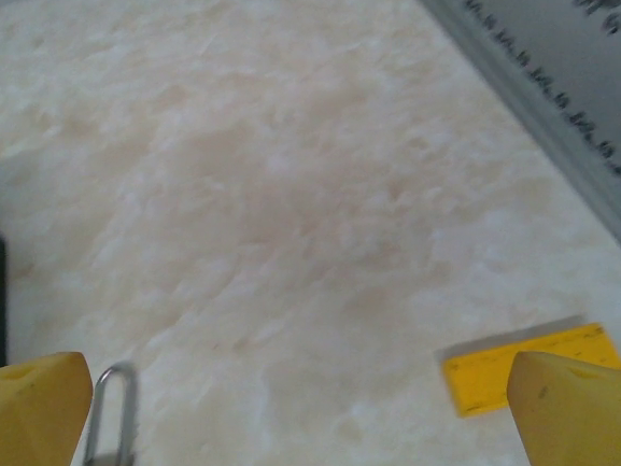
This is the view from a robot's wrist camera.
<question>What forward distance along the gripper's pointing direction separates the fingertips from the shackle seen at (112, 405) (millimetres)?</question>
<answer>107</answer>
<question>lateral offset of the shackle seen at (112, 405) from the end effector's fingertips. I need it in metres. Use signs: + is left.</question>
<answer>0.11</answer>
